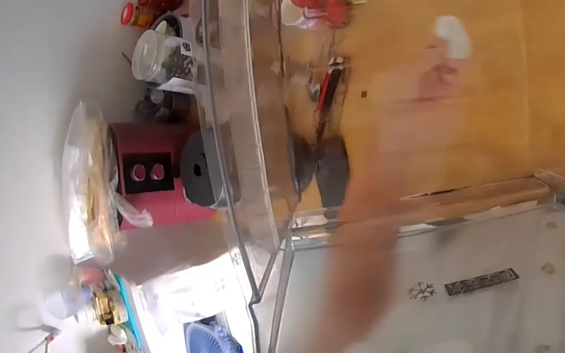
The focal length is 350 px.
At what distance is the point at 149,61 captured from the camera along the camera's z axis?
0.67 m

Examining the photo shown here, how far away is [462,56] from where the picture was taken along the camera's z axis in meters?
0.29

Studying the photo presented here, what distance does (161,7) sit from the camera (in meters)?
0.98

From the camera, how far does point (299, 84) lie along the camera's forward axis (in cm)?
74.8

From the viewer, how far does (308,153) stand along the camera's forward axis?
743 mm

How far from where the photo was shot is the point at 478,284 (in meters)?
0.22

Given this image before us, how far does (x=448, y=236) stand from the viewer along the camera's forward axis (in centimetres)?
29.5

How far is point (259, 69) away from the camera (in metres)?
0.74

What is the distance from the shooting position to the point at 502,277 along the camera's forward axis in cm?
21.1
